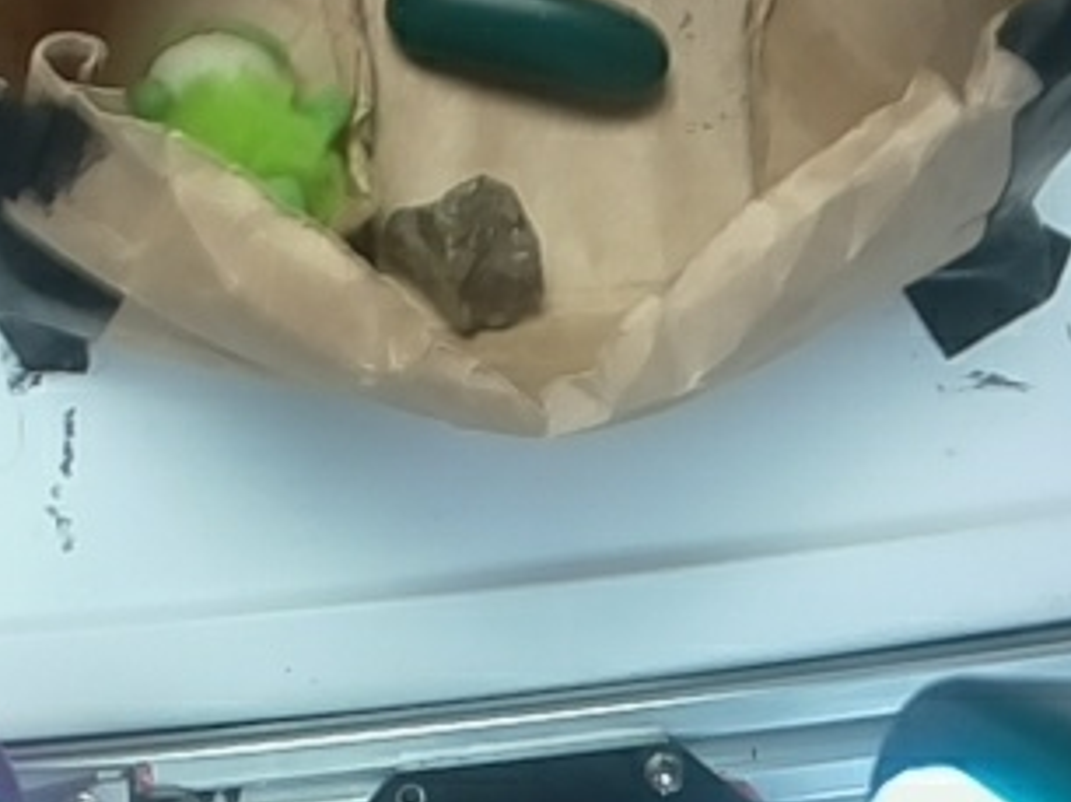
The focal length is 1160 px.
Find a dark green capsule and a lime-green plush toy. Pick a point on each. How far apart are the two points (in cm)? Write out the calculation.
Dark green capsule: at (526, 33), depth ≈ 28.5 cm
Lime-green plush toy: at (218, 85), depth ≈ 26.1 cm
Gap across the image ≈ 7.5 cm
Depth gap = 28.5 - 26.1 = 2.4 cm
Straight-line distance = sqrt(gap across the image^2 + depth gap^2) = sqrt(7.5^2 + 2.4^2) = 7.9 cm
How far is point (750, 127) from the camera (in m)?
0.298
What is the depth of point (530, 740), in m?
0.282
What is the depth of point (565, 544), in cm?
28.7
